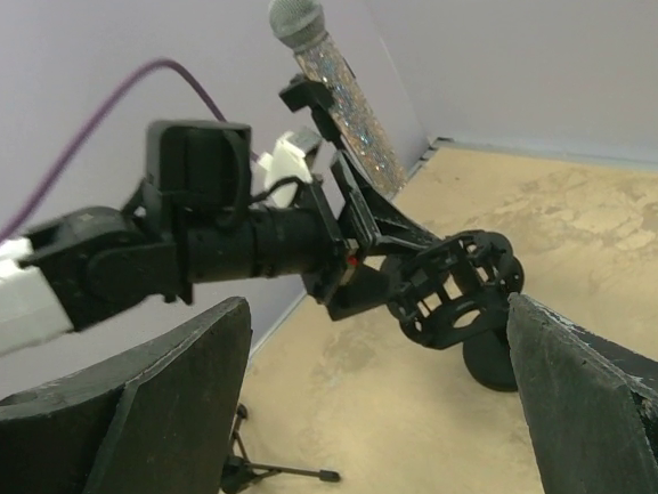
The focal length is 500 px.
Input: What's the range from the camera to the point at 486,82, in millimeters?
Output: about 741 mm
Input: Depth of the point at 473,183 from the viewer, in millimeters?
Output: about 767 mm
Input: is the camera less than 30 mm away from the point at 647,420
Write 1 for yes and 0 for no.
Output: 0
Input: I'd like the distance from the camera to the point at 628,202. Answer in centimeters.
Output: about 58.5 cm
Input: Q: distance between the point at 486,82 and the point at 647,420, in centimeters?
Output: about 75.4 cm
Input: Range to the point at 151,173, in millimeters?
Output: about 353 mm
